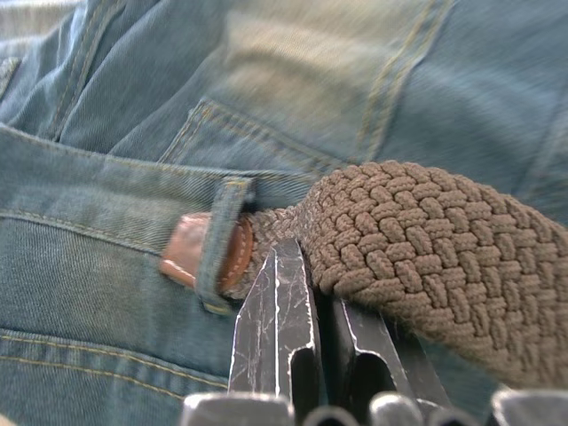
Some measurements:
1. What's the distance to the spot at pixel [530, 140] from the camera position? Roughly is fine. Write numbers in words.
five inches
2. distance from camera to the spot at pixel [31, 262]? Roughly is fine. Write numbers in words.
six inches
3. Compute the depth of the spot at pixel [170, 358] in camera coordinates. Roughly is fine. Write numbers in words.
five inches
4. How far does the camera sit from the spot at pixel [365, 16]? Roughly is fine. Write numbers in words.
six inches
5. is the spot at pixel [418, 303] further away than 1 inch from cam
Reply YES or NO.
YES
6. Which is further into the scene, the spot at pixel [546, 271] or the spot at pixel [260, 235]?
the spot at pixel [260, 235]
